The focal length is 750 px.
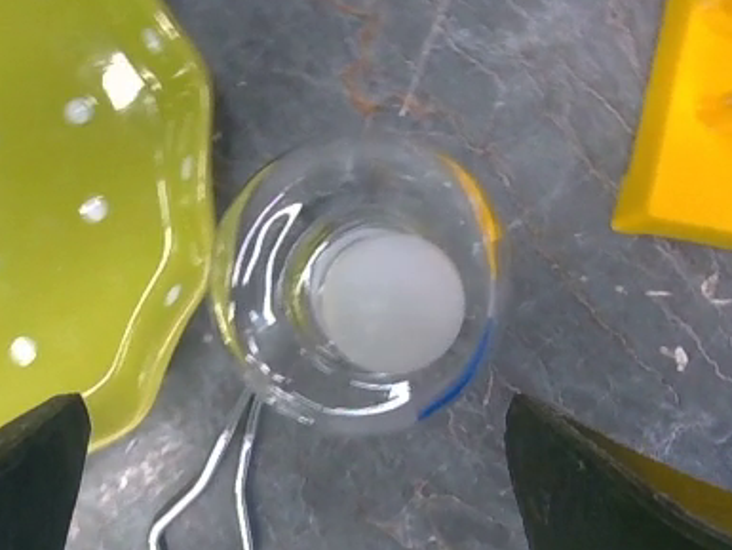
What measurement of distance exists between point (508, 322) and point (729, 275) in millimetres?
76

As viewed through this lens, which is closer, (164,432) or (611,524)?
(611,524)

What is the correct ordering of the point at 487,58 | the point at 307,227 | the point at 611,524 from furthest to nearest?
the point at 487,58, the point at 307,227, the point at 611,524

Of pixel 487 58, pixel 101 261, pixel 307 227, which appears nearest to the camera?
pixel 307 227

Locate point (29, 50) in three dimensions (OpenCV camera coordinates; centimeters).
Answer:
(-9.6, -6.4, 20.8)

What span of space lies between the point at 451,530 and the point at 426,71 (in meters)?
0.149

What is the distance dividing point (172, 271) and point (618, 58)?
15.4 cm

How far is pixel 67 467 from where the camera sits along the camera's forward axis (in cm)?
13.2

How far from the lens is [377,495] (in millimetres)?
243

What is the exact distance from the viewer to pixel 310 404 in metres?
0.193

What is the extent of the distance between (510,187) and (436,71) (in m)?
0.043

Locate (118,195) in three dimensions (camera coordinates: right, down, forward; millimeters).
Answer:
(-73, -23, 215)

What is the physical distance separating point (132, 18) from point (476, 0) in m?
0.104

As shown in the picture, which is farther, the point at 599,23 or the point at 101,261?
the point at 599,23

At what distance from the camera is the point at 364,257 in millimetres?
135

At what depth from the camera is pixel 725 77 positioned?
0.764ft

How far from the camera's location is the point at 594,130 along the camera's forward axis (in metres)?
0.244

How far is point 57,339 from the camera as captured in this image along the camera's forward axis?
216mm

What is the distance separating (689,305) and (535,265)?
54 millimetres

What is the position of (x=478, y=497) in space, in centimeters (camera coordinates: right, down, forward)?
(3.7, 7.4, 24.8)

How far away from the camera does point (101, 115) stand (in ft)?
0.697

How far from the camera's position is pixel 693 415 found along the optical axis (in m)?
0.257
